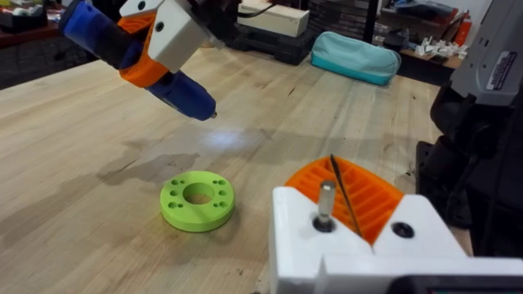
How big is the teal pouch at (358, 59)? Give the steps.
Actual span ≈ 23.4 cm
Edges: (313, 46), (396, 71)
Span in the image = sqrt((396 - 313)^2 + (71 - 46)^2) = 87 px
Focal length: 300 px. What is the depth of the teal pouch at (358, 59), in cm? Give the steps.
Depth = focal length * actual span / span in the image = 300 * 23.4 / 87 = 80.7 cm
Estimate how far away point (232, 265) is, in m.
0.31
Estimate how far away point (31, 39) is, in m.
1.06
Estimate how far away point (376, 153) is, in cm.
52.2
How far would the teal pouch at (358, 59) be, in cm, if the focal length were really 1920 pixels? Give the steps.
Depth = focal length * actual span / span in the image = 1920 * 23.4 / 87 = 516.4 cm
